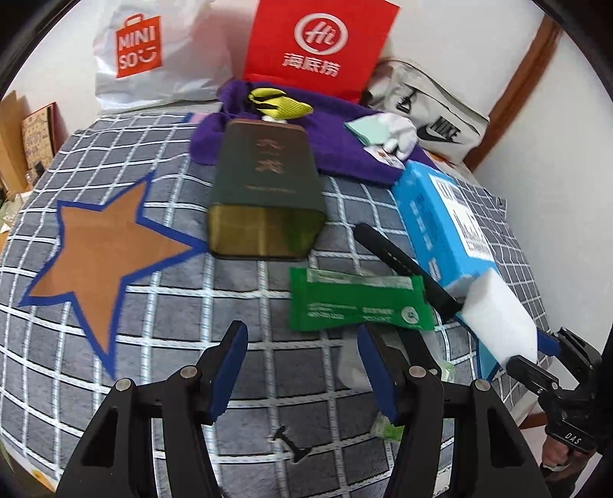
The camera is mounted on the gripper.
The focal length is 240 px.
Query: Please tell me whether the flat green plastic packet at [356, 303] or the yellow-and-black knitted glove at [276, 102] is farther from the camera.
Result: the yellow-and-black knitted glove
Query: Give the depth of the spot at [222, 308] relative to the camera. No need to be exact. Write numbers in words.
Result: six inches
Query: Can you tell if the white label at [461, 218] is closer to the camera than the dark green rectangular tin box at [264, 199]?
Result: no
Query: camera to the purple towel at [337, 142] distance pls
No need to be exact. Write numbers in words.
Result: thirteen inches
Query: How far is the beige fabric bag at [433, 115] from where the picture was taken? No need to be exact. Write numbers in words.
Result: fourteen inches
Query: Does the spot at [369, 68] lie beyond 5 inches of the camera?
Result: yes
